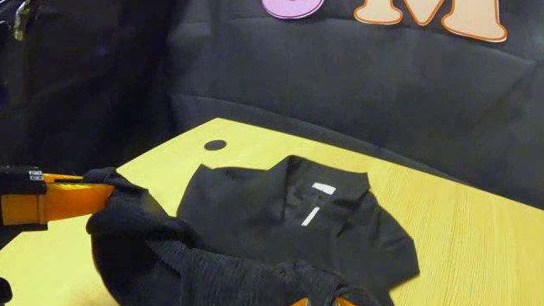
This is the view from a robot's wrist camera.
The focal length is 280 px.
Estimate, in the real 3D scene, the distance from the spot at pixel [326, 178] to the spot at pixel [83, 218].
Somewhere around 41.5 cm.
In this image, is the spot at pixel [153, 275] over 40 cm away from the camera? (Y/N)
N.
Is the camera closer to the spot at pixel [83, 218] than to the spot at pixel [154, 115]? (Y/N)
Y.
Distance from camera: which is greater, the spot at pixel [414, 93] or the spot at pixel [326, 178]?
The more distant is the spot at pixel [414, 93].
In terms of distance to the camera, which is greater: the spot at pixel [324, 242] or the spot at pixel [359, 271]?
The spot at pixel [324, 242] sits farther back.
